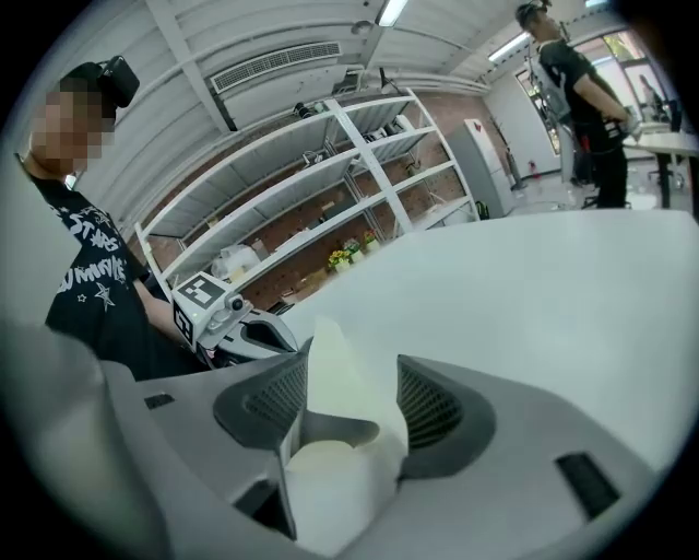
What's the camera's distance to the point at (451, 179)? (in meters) 2.22 metres.
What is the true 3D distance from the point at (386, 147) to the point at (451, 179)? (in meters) 1.61 metres.
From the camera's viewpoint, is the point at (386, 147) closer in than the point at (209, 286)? Nope.
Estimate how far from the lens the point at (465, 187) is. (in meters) 1.49 metres.
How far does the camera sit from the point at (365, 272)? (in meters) 0.53 metres.
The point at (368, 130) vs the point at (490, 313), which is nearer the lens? The point at (490, 313).
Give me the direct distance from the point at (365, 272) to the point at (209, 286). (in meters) 0.42 metres.
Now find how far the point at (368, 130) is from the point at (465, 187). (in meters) 1.36 metres.
